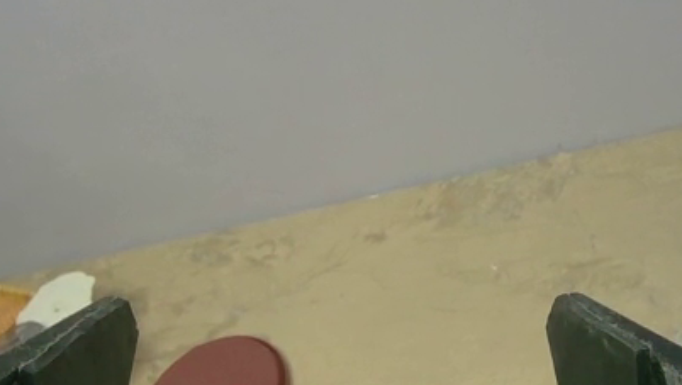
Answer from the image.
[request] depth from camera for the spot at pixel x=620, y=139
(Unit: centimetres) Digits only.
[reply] 72.9
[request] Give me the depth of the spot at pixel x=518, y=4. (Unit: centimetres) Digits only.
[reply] 65.5
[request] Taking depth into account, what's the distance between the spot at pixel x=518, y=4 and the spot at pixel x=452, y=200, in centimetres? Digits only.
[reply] 22.1
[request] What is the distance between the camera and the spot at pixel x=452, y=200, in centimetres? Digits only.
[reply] 78.1
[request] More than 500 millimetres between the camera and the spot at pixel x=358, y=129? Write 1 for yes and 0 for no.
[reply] 1
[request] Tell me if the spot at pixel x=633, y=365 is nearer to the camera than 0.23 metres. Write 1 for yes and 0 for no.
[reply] 1
